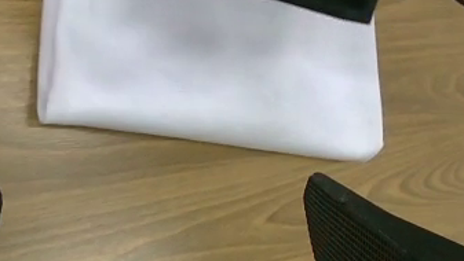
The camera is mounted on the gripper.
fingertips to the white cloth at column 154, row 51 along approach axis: 0.10 metres
